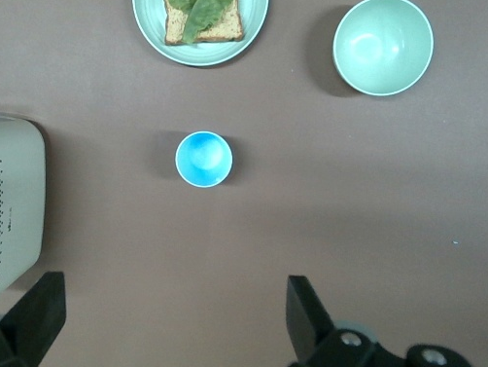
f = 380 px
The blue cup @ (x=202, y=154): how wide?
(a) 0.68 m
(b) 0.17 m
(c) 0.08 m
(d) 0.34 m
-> (c)
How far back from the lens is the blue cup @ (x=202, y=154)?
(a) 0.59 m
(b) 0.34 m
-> (a)
